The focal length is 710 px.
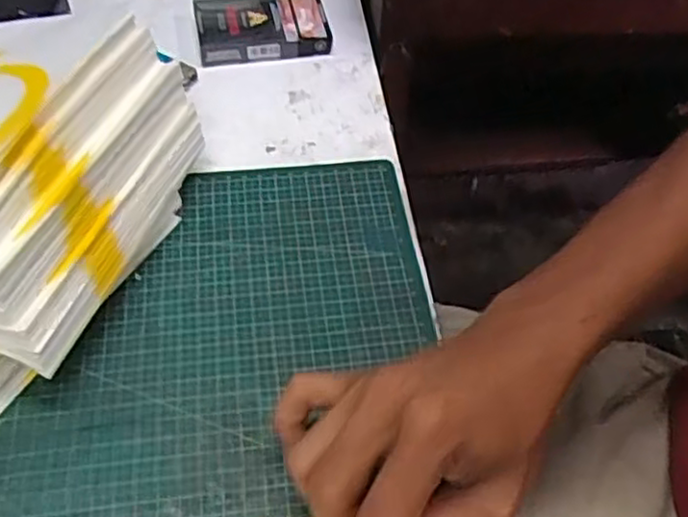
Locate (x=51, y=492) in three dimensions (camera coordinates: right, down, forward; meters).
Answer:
(-0.136, 0.108, 0.338)

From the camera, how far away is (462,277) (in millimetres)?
1296

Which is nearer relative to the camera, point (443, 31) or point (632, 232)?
point (632, 232)

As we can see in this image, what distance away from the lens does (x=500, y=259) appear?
4.253ft

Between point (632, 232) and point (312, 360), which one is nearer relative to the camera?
point (632, 232)

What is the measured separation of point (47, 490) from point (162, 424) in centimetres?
5.8

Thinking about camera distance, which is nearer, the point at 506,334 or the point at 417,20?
the point at 506,334

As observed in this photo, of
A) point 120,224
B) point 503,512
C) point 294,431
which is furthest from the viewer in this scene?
point 120,224

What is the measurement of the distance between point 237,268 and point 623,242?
0.694 feet

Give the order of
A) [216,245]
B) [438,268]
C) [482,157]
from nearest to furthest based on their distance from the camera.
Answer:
[216,245]
[482,157]
[438,268]

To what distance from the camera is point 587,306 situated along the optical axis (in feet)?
1.067

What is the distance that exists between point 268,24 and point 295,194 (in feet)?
0.570

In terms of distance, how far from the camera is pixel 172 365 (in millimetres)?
378

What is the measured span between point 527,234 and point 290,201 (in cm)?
94.4

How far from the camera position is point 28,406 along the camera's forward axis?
1.193 ft

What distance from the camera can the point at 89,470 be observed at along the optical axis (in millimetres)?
345

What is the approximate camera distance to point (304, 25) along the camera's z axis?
21.57 inches

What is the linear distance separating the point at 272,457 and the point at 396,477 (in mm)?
97

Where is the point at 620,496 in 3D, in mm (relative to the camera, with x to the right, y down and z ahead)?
(169, 145, 440)

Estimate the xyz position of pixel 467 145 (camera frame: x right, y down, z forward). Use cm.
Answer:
(17.8, -16.3, 102.1)

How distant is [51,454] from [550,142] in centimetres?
90.4

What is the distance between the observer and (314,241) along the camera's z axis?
1.419ft

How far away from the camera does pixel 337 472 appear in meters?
0.293
